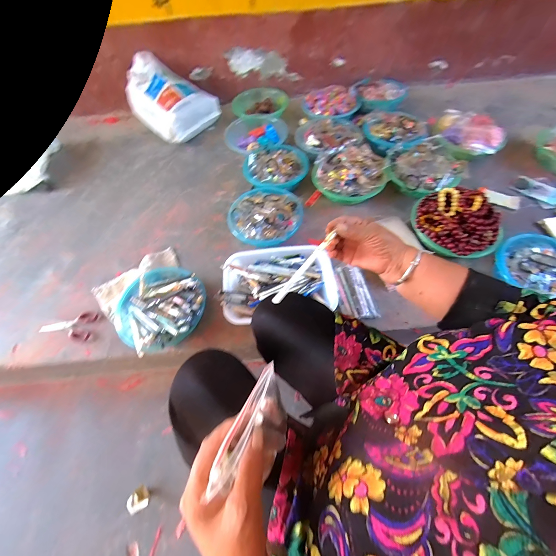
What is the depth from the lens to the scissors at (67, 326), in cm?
71.4
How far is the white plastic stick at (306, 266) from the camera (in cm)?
36.0
